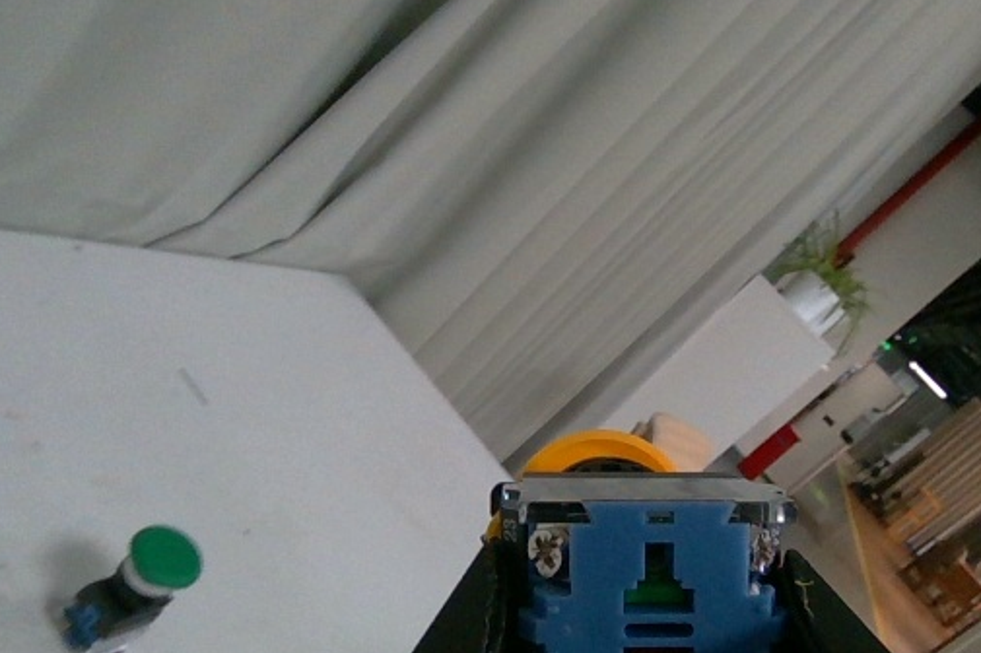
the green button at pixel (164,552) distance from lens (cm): 38.8
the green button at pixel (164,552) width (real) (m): 0.032
